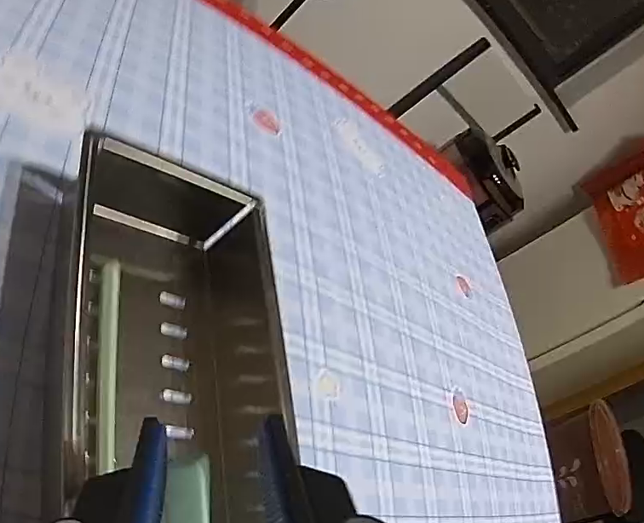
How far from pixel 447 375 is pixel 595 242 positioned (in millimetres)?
1600

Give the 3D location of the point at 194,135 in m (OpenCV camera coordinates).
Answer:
(-0.078, -0.081, 0.317)

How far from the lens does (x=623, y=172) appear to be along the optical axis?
1.71 metres

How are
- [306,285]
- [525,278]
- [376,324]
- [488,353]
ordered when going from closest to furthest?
[306,285] → [376,324] → [488,353] → [525,278]

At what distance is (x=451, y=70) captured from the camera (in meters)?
1.43

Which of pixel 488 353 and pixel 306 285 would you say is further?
pixel 488 353

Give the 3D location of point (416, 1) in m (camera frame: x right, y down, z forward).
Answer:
(0.275, -0.676, 1.245)

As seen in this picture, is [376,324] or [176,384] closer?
[176,384]

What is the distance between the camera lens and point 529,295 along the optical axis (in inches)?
73.13

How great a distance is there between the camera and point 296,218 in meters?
0.35

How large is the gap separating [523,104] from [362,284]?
4.744ft

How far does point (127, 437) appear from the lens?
0.600 ft

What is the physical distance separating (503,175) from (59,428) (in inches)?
51.83

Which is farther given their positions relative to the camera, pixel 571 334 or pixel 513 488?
pixel 571 334

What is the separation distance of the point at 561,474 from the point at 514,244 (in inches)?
55.08

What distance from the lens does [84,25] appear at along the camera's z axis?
0.29 m

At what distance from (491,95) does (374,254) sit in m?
1.32

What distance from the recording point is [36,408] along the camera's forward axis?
16.3cm

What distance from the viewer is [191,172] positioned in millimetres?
231

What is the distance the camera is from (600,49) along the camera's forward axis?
1539 mm

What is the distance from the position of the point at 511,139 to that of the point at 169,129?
1.61m

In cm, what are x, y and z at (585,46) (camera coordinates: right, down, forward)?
(94.7, -74.4, 155.2)

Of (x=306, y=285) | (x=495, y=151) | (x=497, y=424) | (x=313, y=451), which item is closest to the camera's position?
(x=313, y=451)
